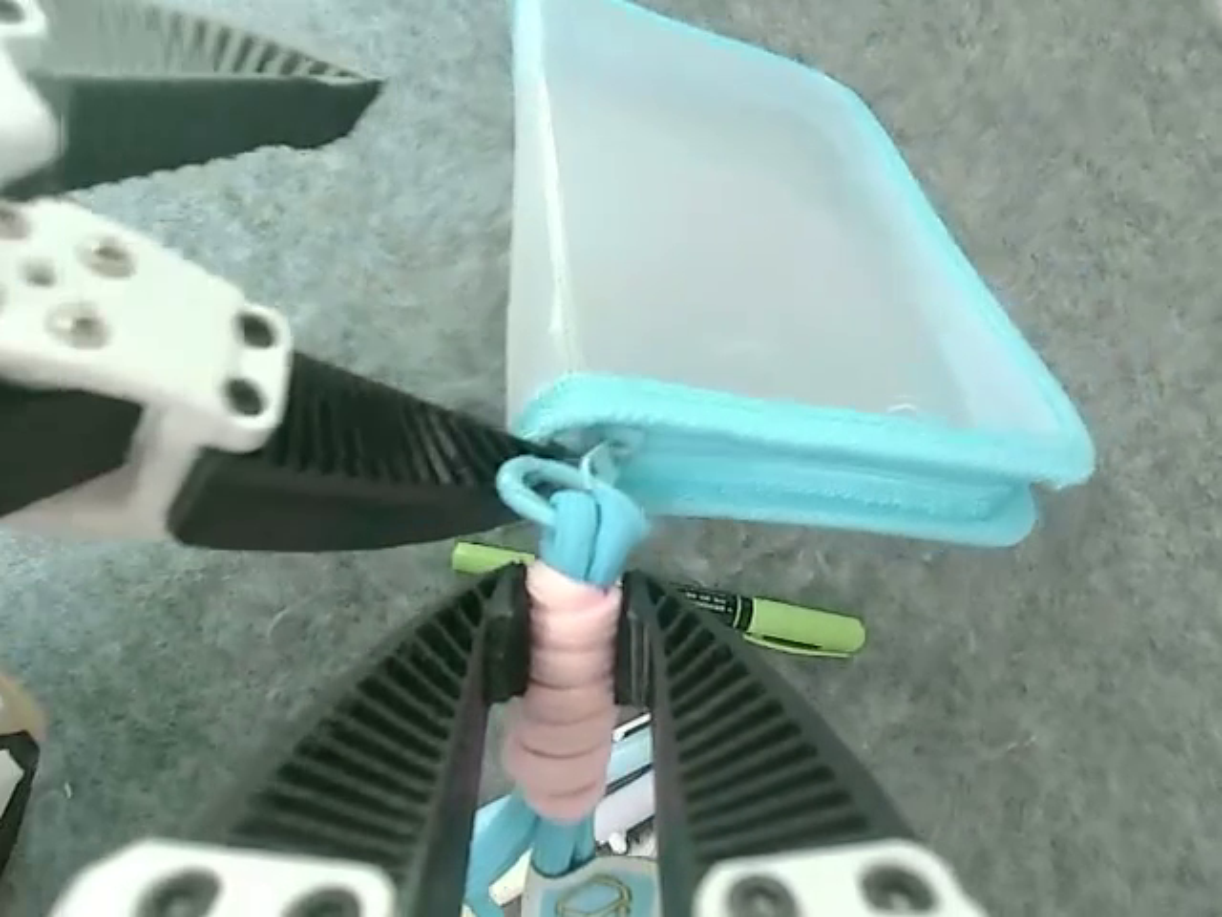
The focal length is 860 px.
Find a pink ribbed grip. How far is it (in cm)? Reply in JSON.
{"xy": [558, 746], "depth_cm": 13.4}
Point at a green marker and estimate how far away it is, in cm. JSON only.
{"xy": [778, 625], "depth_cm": 29.3}
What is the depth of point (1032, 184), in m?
0.347
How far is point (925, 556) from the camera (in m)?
0.314
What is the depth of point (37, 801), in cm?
26.7
